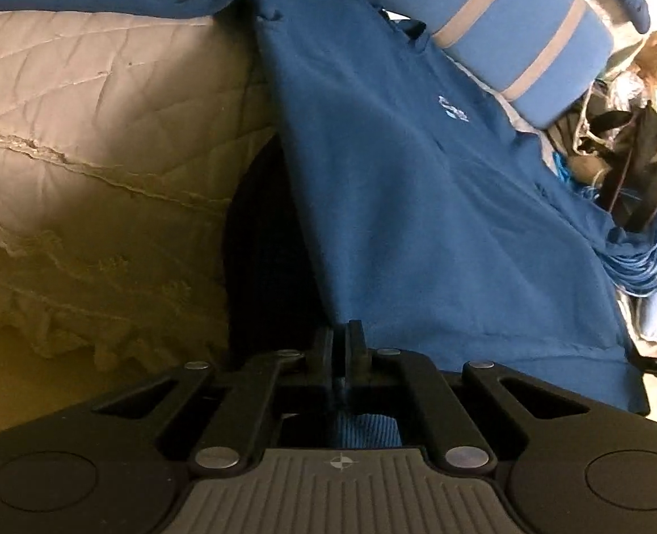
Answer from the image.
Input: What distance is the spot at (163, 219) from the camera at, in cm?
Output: About 27 centimeters.
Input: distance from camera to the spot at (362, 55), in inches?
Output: About 18 inches.
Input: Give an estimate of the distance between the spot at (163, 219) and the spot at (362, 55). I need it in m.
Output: About 0.32 meters.
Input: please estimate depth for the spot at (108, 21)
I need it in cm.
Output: About 26 centimeters.
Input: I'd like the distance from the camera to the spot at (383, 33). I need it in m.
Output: About 0.55 meters.
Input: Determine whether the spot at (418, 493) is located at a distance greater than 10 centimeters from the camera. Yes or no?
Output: No.
